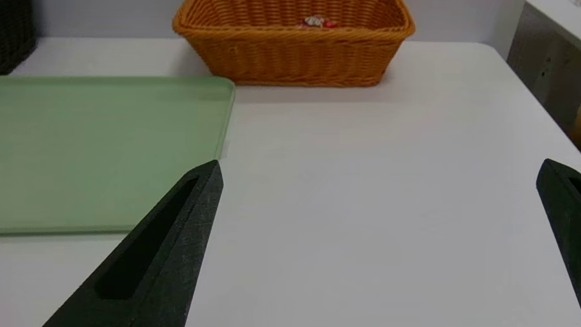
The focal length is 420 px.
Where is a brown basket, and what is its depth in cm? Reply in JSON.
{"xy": [238, 18], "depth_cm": 61.8}
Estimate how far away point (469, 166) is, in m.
0.431
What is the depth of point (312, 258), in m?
0.331
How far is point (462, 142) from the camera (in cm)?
46.6
